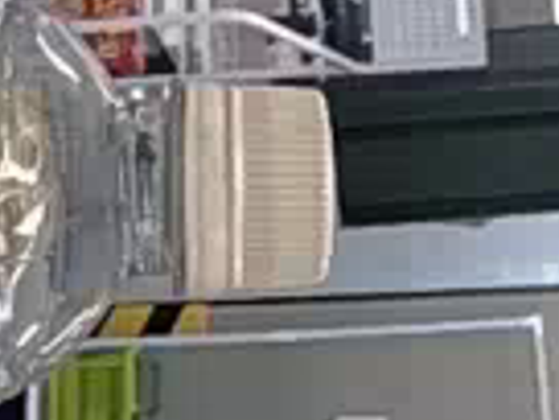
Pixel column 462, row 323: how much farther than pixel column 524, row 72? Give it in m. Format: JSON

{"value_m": 0.51}

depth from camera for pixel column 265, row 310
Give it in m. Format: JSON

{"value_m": 2.28}

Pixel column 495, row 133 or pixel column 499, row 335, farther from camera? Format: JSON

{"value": "pixel column 499, row 335"}

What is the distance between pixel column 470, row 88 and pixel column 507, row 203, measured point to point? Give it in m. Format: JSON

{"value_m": 0.23}

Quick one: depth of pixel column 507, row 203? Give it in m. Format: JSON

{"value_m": 1.59}

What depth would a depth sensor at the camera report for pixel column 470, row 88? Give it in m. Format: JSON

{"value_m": 1.50}

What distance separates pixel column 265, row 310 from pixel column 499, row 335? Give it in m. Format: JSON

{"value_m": 0.58}

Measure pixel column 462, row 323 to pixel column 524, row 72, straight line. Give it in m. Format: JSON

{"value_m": 0.70}

